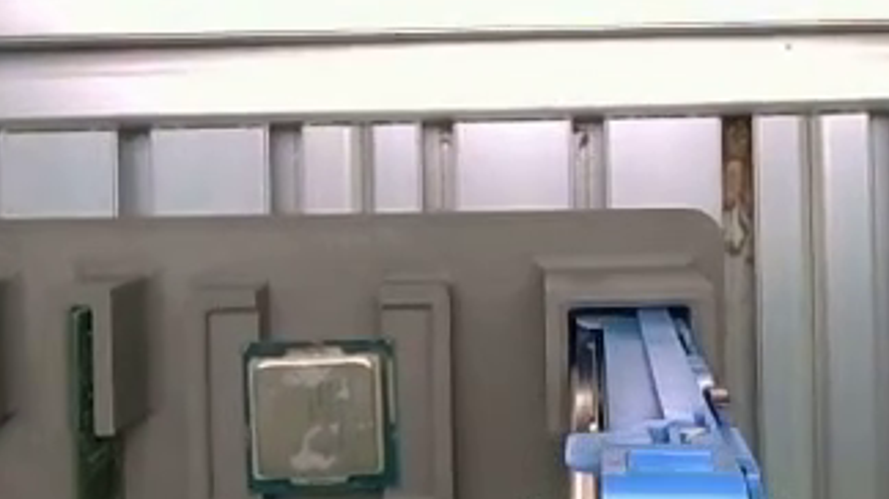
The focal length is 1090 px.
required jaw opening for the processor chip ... 35 mm
